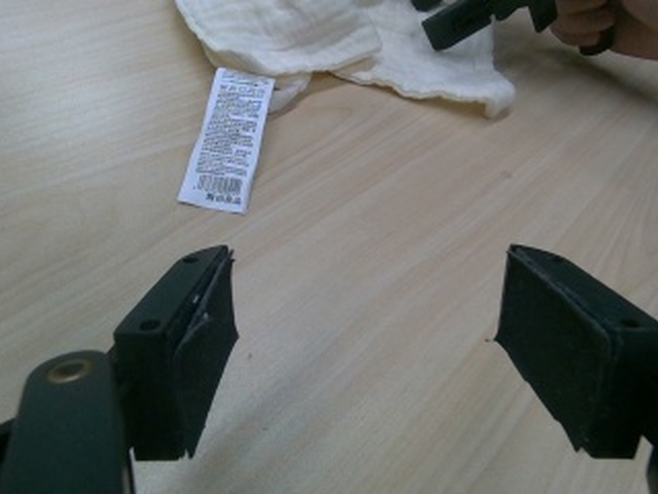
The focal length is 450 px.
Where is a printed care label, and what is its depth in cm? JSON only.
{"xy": [216, 184], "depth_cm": 19.6}
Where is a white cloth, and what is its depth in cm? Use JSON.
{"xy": [284, 40], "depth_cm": 25.3}
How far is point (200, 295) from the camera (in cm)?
8.3
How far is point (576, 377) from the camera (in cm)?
7.4
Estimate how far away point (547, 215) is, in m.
0.23
